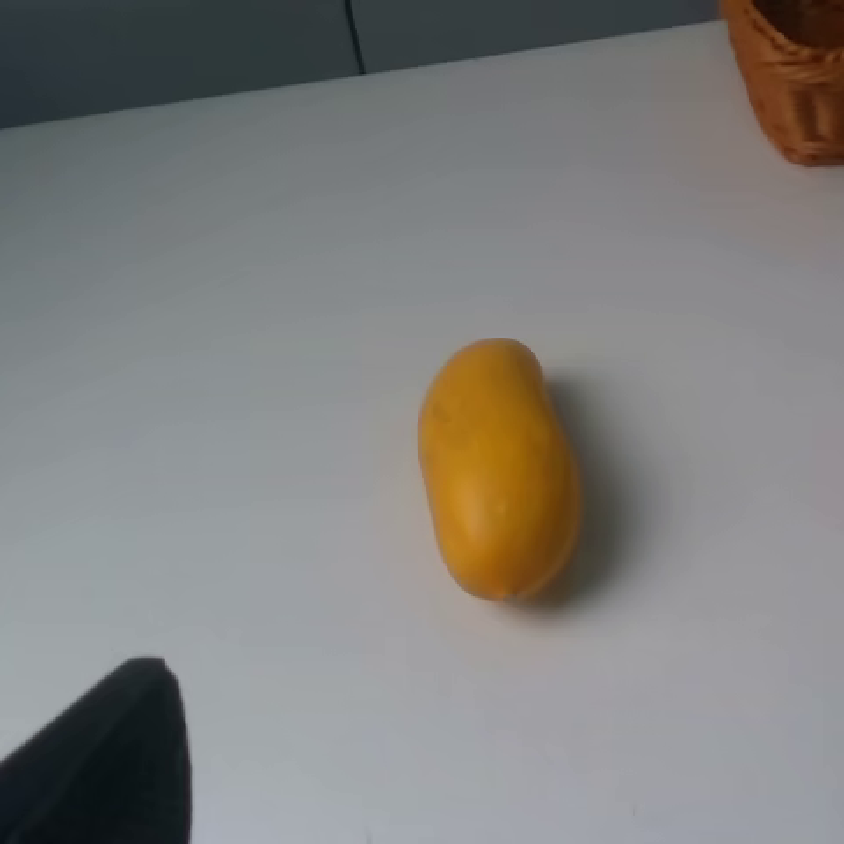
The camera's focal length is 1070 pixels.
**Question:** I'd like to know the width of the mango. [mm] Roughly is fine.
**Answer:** 59

